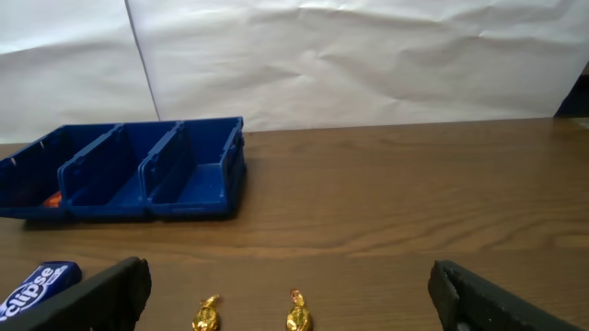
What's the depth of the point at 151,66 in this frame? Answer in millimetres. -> 544 mm
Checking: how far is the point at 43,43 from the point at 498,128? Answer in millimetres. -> 857 mm
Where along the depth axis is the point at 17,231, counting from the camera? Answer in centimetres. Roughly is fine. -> 39 cm
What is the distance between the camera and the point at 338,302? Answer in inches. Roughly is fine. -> 11 in
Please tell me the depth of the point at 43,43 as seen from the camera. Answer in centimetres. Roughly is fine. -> 53 cm
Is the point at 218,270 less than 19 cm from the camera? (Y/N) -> N
